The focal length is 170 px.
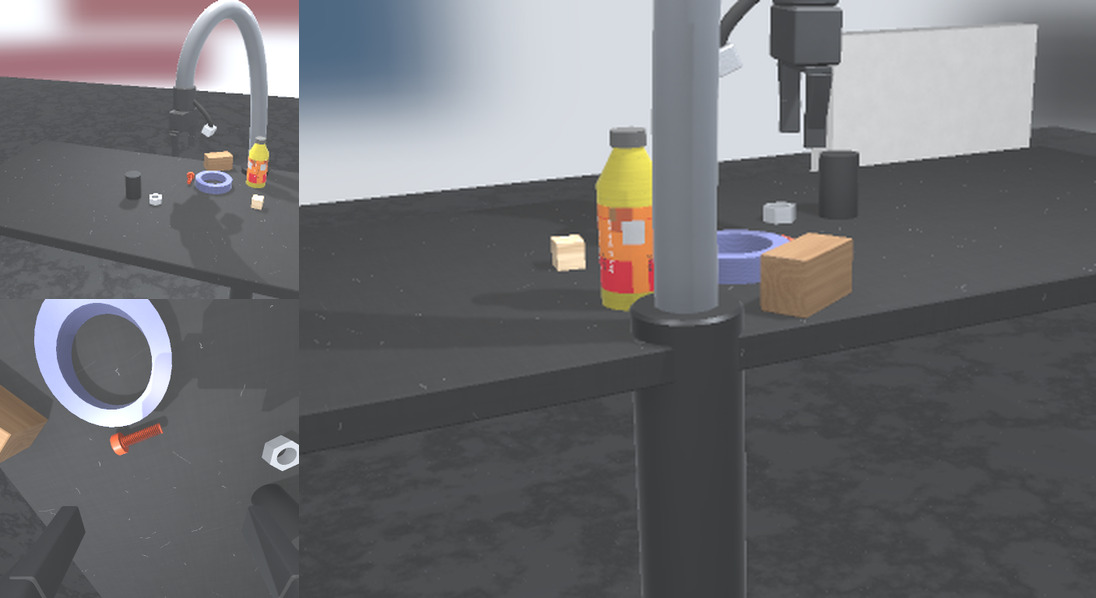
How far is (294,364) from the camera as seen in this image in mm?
147

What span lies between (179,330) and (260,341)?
7.4 centimetres

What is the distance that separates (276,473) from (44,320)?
275 mm

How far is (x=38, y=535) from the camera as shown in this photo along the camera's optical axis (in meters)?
1.444

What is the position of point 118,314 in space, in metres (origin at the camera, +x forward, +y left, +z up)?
(0.141, 0.025, 0.110)

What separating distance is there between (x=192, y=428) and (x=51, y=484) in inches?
7.36

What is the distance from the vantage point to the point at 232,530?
238mm

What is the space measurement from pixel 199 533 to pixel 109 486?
151 mm

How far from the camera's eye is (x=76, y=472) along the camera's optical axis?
8.43 inches

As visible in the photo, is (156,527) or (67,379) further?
(156,527)

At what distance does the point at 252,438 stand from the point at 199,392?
0.081 m

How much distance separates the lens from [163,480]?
0.690 ft

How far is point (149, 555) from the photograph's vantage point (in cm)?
27.1

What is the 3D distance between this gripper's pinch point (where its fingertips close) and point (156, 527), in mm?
175

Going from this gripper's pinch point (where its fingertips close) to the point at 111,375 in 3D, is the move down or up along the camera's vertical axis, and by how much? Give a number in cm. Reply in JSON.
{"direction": "up", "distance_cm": 10.7}

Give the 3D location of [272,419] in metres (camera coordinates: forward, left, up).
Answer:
(0.169, -0.134, 0.030)

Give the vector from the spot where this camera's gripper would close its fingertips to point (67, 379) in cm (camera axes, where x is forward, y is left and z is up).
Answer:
(6.4, 7.8, 9.7)

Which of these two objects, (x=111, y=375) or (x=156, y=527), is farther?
(x=156, y=527)

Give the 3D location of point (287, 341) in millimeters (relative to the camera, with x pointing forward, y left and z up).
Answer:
(140, -125, 97)

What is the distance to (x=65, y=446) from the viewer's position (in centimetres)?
20.1

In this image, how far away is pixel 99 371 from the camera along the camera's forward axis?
165 mm

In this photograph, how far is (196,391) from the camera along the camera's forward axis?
16.5cm

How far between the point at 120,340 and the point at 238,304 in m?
0.105
